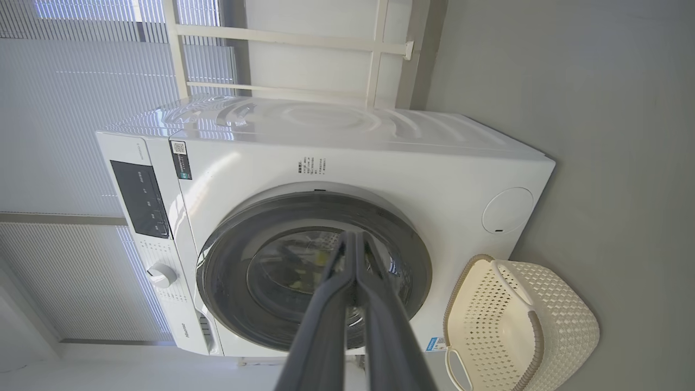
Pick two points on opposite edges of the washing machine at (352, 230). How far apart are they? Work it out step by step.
Real size ≈ 74.4 cm
Edge pixels: (128, 222), (518, 237)
Apparent size = √((518 - 128)² + (237 - 222)²) = 390 px
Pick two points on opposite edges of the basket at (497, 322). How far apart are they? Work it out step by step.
Real size ≈ 28.9 cm
Edge pixels: (444, 322), (596, 322)
Apparent size = 596 - 444 = 152 px
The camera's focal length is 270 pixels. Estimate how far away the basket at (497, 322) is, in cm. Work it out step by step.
Distance = focal length · real size / apparent size = 270 · 28.9 / 152 = 51.3 cm
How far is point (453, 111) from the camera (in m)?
0.84
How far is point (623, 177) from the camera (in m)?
0.35
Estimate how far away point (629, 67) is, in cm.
33.6
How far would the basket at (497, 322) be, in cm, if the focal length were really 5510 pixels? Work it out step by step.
Distance = focal length · real size / apparent size = 5510 · 28.9 / 152 = 1047.6 cm
